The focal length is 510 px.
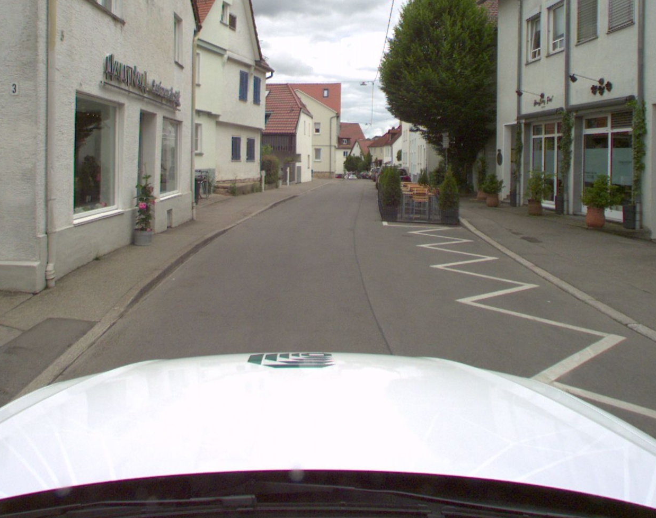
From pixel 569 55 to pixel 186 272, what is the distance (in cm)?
1288

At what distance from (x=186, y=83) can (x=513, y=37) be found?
12.5 m

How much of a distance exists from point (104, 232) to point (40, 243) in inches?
66.2

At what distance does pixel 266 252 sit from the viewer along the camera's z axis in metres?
8.74

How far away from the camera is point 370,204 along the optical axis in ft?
65.1

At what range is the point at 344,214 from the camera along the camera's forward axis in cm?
1568

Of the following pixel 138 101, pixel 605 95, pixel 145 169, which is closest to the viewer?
pixel 138 101

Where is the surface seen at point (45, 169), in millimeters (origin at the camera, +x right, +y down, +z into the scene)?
(-3217, -976, 5492)

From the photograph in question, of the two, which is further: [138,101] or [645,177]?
[645,177]

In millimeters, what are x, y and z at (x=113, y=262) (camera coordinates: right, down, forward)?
(-2921, 44, 6850)

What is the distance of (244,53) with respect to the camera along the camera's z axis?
21.5 m

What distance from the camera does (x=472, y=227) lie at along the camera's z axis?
12.7 metres

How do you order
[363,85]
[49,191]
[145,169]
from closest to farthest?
[49,191], [145,169], [363,85]

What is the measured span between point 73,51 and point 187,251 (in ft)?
11.3

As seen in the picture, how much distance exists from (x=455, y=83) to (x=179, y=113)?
12617mm

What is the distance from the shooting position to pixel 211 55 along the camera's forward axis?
19.3m

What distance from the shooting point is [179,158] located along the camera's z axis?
37.8 feet

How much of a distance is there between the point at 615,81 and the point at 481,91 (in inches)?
304

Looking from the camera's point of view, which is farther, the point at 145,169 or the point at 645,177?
the point at 645,177

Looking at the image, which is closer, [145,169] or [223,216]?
[145,169]

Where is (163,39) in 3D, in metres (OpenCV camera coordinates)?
(-3.31, -4.29, 9.46)

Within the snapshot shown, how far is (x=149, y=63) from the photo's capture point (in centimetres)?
862

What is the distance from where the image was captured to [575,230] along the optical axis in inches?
479
